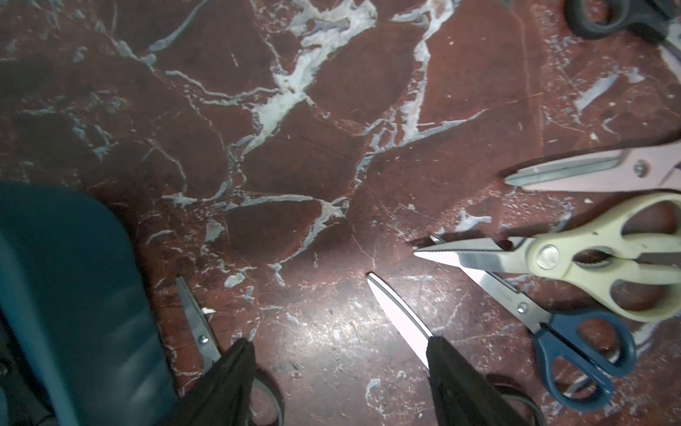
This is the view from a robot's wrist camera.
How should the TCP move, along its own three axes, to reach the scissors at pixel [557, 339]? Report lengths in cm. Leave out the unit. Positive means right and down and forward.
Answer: (14.6, 5.7, 4.4)
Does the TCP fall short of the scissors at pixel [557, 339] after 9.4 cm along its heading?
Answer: no
